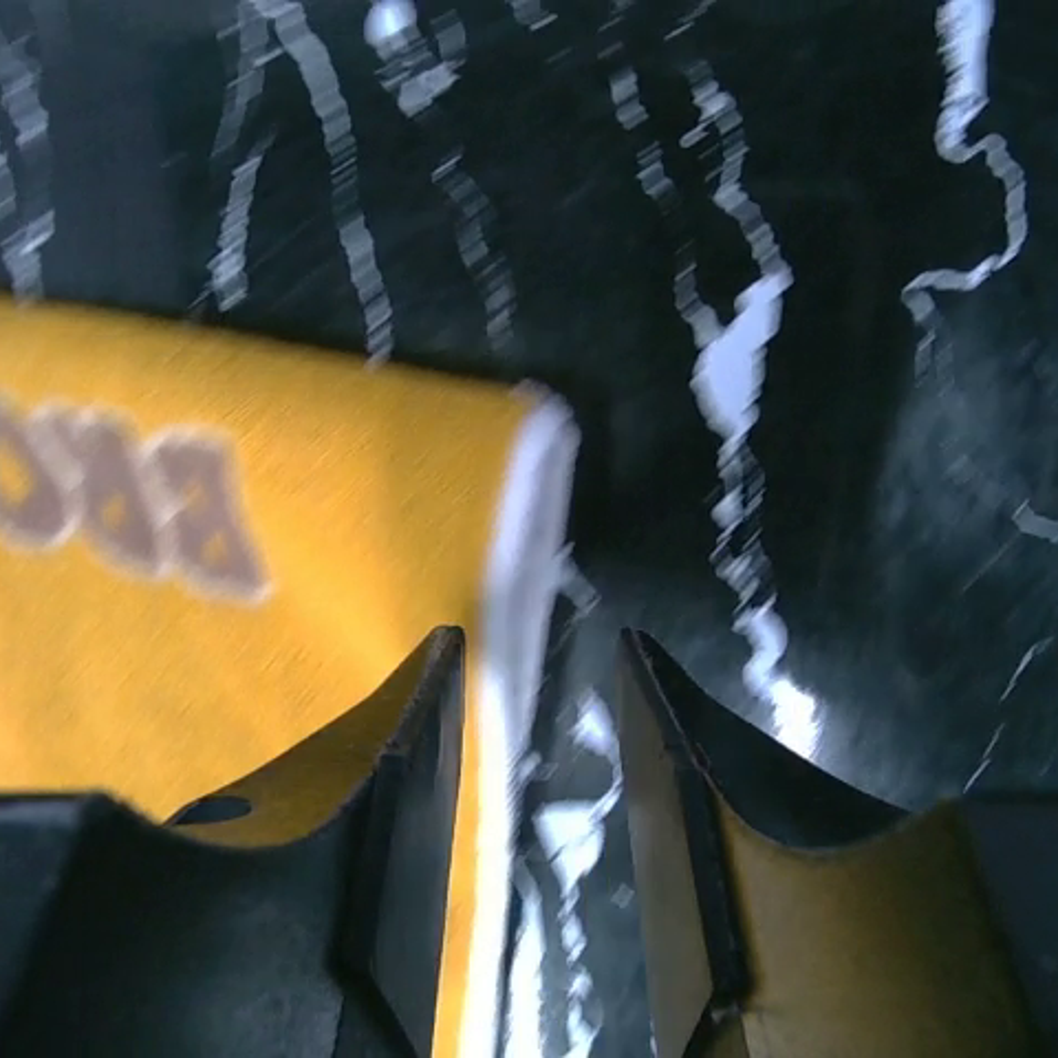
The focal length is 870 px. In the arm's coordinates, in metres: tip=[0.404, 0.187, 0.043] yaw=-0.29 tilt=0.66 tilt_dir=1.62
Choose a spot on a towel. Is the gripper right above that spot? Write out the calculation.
Towel: at (139, 545)
Where the gripper would land: (574, 600)
Offset right in the image ≈ -0.092 m
Offset up in the image ≈ 0.010 m
Image right, in the arm's axes = (cos(yaw), sin(yaw)) = (cos(-0.29), sin(-0.29)) = (0.958, -0.286)
Image up, in the arm's axes = (-sin(yaw), cos(yaw)) = (0.286, 0.958)
Move = offset right × image right + offset up × image up = -0.092 × (0.958, -0.286) + 0.010 × (0.286, 0.958) = (-0.085, 0.036) m
Goal = tip + move = (0.404, 0.187) + (-0.085, 0.036) = (0.319, 0.223) m
Distance to move = √((-0.085)² + 0.036²) = 0.092 m
Lined up (within 0.02 m)? 0.092 ≥ 0.02, so no
